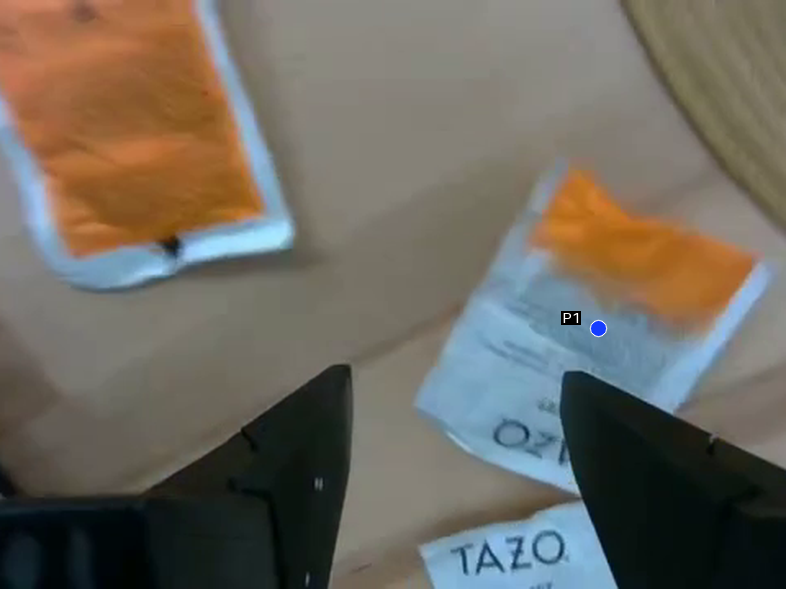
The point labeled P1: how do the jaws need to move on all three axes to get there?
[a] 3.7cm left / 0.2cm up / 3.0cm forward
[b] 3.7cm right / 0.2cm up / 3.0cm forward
[b] 3.7cm right / 0.2cm up / 3.0cm forward
